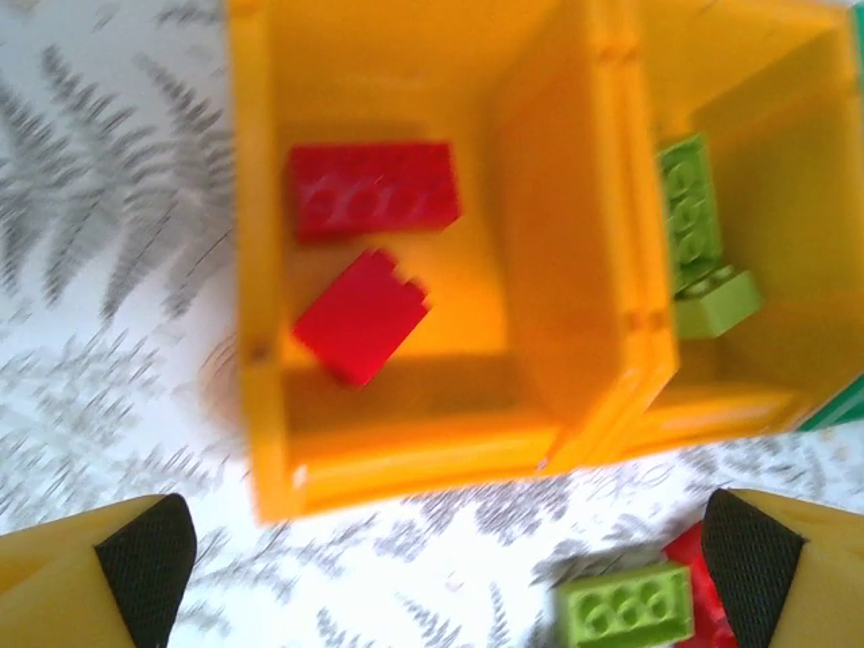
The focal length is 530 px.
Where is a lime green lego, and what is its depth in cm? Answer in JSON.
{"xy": [640, 608], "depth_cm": 23.5}
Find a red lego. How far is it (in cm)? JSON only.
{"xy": [365, 316], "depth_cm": 18.2}
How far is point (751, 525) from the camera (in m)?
0.080
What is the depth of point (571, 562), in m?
0.239
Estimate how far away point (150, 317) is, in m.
0.191
